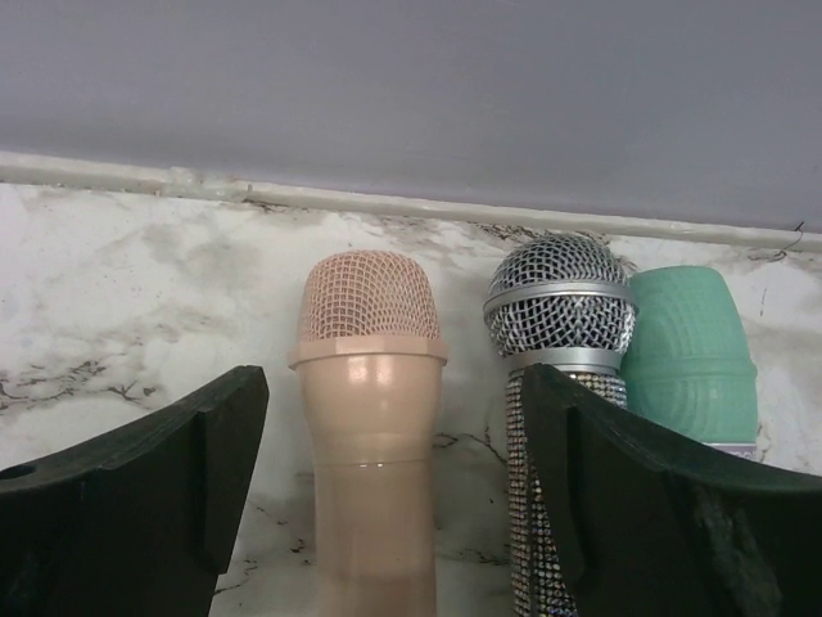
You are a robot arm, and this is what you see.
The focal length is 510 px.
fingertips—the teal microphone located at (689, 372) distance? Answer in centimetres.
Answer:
Looks like 9.5 cm.
